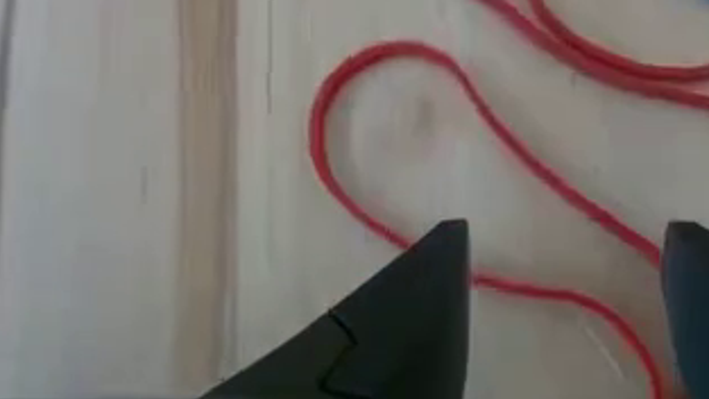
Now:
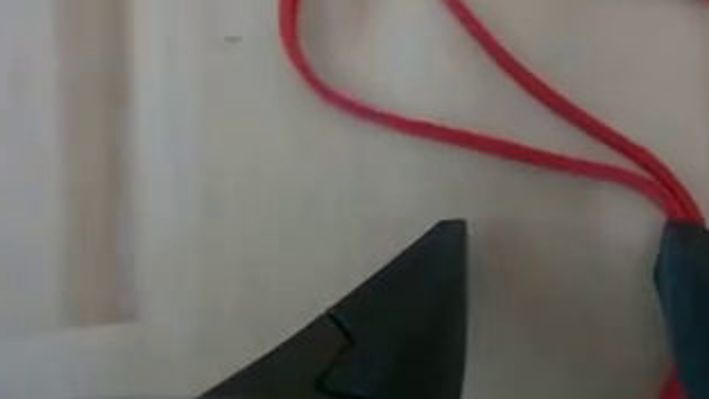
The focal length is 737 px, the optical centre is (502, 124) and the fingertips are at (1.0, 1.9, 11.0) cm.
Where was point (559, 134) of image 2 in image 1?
[595, 241]
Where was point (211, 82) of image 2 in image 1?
[301, 189]
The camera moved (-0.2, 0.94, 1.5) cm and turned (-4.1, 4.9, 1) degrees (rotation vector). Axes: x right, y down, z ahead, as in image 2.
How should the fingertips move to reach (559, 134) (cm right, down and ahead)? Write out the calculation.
In image 1: (595, 241)
Lens distortion: small
With the camera's turn undone = (595, 241) rotated by (4.1, -4.9, -1) degrees = (532, 186)
Parallax in y = 186 - 134 = 52 px
Pixels from centre = 186 - 124 = 62 px
Depth = (focal length * move down - pixels from centre * move ahead) / parallax = (737 * 0.94 - 62 * 1.5) / 52 = (692.78 - 93) / 52 = 599.78 / 52 = 11.5 cm
Right of the camera = (x - centre x) * depth / focal length = (559 - 502) * 11.5 / 737 = 0.9 cm
Down from the camera = (y - centre y) * depth / focal length = (134 - 124) * 11.5 / 737 = 0.2 cm
Offset = (right, down, depth) - fingertips = (0.9, 0.2, 11.5) - (1.0, 1.9, 11.0) = (-0.1, -1.7, 0.5) cm
Between the fingers? maybe
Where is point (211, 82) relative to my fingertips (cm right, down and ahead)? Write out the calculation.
In image 1: (301, 189)
Lens distortion: small
With the camera's turn undone = (301, 189) rotated by (4.1, -4.9, -1) degrees = (233, 141)
Parallax in y = 141 - 82 = 59 px
Pixels from centre = 141 - 124 = 17 px
Depth = (focal length * move down - pixels from centre * move ahead) / parallax = (737 * 0.94 - 17 * 1.5) / 59 = (692.78 - 25.5) / 59 = 667.28 / 59 = 11.3 cm
Right of the camera = (x - centre x) * depth / focal length = (211 - 502) * 11.3 / 737 = -4.5 cm
Down from the camera = (y - centre y) * depth / focal length = (82 - 124) * 11.3 / 737 = -0.6 cm
Offset = (right, down, depth) - fingertips = (-4.5, -0.6, 11.3) - (1.0, 1.9, 11.0) = (-5.5, -2.5, 0.3) cm
Between the fingers? no
